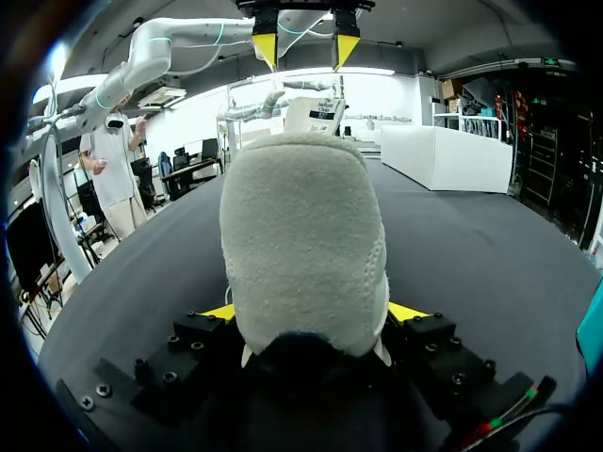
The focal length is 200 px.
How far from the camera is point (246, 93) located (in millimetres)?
1579

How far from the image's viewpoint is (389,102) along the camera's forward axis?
358.1 centimetres

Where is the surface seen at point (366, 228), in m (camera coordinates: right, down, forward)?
(0.017, -0.001, 0.064)

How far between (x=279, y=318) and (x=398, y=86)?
526.6 centimetres

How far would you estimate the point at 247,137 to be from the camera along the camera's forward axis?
4186 mm

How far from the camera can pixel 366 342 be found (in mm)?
68

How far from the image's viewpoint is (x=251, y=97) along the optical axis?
1.558 m

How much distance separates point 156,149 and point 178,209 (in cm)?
596.1

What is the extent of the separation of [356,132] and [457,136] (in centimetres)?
370.3

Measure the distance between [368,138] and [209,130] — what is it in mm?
4064

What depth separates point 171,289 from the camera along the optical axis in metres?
0.162

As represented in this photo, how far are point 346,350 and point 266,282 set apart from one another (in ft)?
0.132

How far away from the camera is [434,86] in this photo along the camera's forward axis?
129.72 inches

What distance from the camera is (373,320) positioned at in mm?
69

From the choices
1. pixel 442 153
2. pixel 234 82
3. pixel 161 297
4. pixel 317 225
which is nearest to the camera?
pixel 317 225

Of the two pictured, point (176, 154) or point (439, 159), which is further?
point (176, 154)

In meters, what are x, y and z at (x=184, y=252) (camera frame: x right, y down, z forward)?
(-0.178, 0.029, 0.224)

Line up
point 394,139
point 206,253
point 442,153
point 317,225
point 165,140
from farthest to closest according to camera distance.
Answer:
point 165,140
point 394,139
point 442,153
point 206,253
point 317,225

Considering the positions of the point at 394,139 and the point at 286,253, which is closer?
the point at 286,253

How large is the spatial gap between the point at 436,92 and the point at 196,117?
6202 mm

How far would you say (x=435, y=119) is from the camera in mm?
3498

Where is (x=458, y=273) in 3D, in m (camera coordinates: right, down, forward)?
(0.139, 0.041, 0.154)

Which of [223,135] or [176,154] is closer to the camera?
[223,135]
